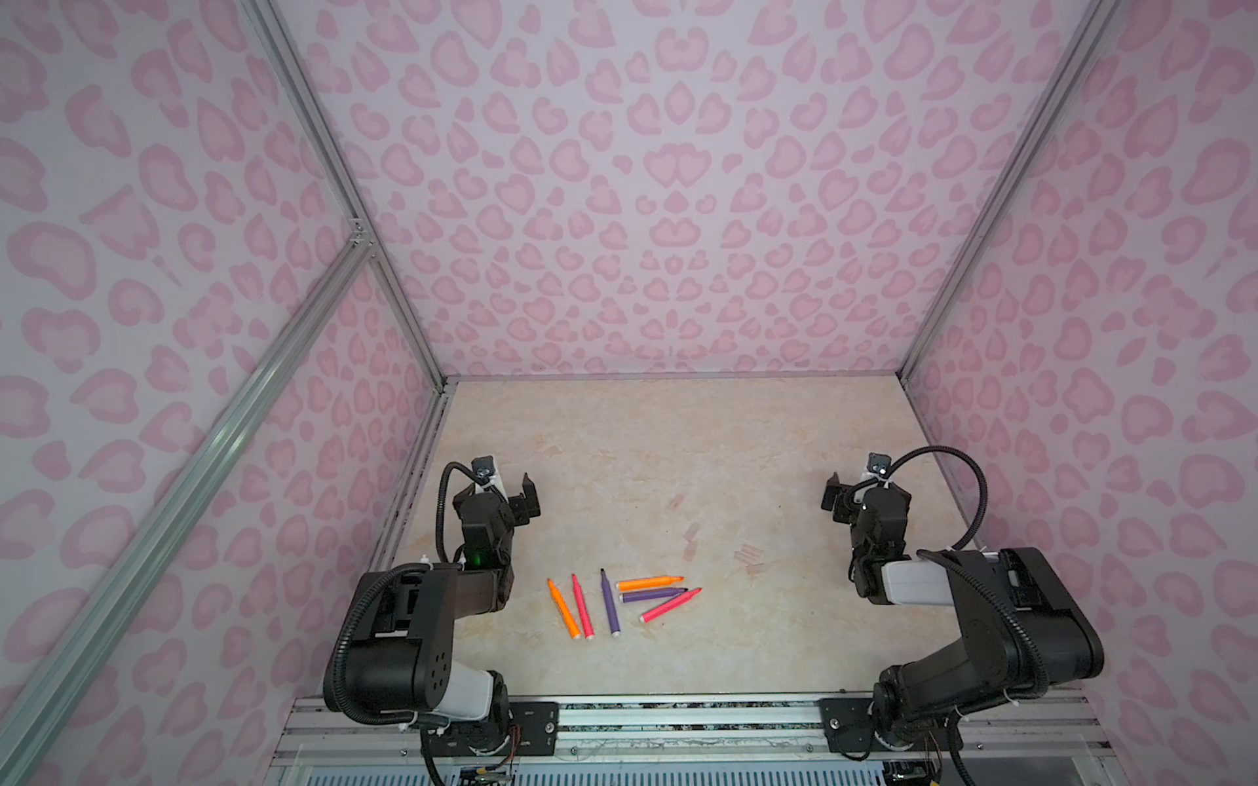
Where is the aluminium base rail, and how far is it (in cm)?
(762, 729), 76.2 cm
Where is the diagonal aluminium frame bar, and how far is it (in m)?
(175, 515), 0.548 m
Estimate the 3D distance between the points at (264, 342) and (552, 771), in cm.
76.2
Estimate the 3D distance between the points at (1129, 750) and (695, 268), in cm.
104.6
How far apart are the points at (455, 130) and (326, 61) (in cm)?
19.5
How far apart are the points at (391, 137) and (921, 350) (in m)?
1.209
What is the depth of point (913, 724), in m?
0.687
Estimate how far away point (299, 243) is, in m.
0.800
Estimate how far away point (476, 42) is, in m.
0.753
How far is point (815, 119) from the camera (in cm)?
83.6
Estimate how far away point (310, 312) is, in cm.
78.1
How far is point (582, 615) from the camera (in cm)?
85.9
